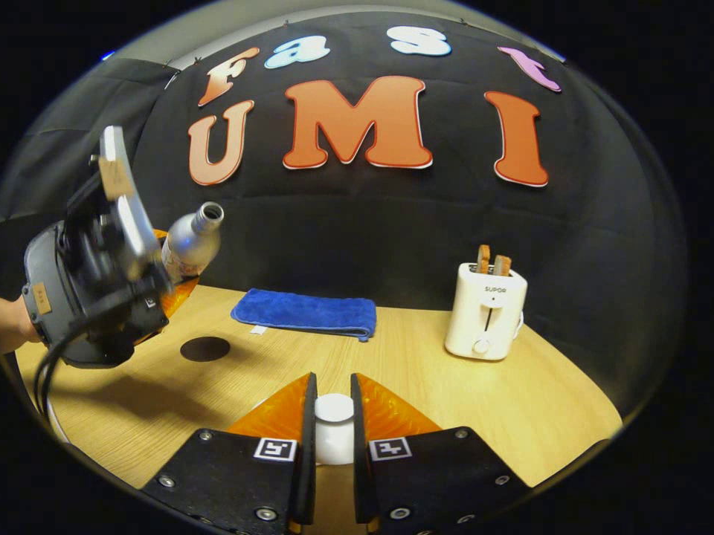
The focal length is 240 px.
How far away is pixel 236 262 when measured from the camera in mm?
639

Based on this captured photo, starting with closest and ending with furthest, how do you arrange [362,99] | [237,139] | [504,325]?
[504,325] < [362,99] < [237,139]

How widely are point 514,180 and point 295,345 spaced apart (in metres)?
0.62

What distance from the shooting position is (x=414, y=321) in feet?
1.74

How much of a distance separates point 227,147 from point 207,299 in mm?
515

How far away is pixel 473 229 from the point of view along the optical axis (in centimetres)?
49.4

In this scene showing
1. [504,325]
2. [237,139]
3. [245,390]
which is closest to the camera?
[245,390]

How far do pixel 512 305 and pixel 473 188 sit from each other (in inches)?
12.18

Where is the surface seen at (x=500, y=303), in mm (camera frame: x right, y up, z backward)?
(221, -60, -311)

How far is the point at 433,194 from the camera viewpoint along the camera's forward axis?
48.9 cm

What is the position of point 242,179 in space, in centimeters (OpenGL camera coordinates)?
(-30.6, 28.0, -55.5)

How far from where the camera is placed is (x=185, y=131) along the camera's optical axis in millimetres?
519

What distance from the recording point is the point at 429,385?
0.942 feet

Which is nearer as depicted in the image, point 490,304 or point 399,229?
point 490,304

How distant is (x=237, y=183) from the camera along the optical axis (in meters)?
0.56

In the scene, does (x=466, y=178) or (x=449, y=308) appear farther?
(x=449, y=308)

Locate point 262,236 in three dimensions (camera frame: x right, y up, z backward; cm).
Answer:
(-25.2, 9.6, -59.8)

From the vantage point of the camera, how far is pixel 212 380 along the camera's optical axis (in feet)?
0.81

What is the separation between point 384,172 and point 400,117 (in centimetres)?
16.4

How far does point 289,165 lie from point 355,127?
196 mm

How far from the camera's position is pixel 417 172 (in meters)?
0.48

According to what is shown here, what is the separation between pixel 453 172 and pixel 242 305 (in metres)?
0.61

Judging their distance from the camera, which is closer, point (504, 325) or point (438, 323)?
point (504, 325)
